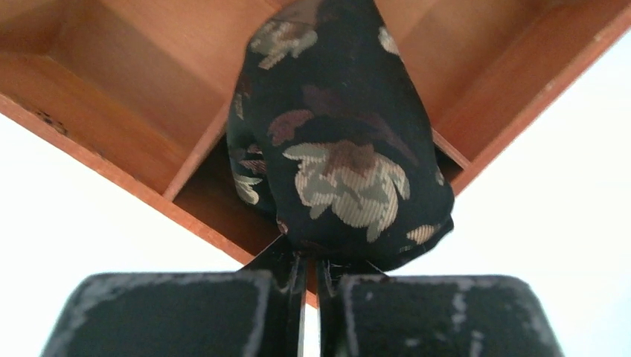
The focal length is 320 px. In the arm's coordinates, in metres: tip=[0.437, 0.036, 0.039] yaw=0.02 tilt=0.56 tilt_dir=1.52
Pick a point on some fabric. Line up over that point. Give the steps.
Fabric: pixel (338, 175)
Where the gripper would land: (310, 195)
Gap right in the picture ~ 0.006 m
Gap up in the picture ~ 0.038 m
Picture right, in the arm's axes = (cos(yaw), sin(yaw)) = (cos(0.02), sin(0.02)) = (1.000, 0.020)
Picture up, in the arm's axes = (-sin(yaw), cos(yaw)) = (-0.020, 1.000)
Move = gap right * picture right + gap up * picture up = 0.006 * (1.000, 0.020) + 0.038 * (-0.020, 1.000) = (0.005, 0.038) m
Goal = tip + move = (0.437, 0.036) + (0.005, 0.038) = (0.442, 0.074) m
Distance to move = sqrt(0.005**2 + 0.038**2) = 0.038 m
Lined up before moving (within 0.02 m)? 0.038 >= 0.02, so no
